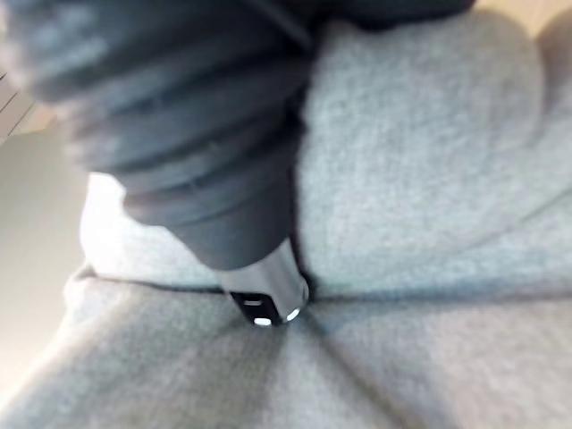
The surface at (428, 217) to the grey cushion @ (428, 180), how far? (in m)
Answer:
roughly 0.020 m
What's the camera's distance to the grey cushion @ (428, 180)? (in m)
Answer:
roughly 0.060 m
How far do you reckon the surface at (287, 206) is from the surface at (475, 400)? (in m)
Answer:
roughly 0.067 m
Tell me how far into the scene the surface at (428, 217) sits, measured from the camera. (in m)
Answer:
roughly 0.076 m
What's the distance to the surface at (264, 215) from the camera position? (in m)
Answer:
roughly 0.069 m
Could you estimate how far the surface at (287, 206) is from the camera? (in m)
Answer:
roughly 0.076 m
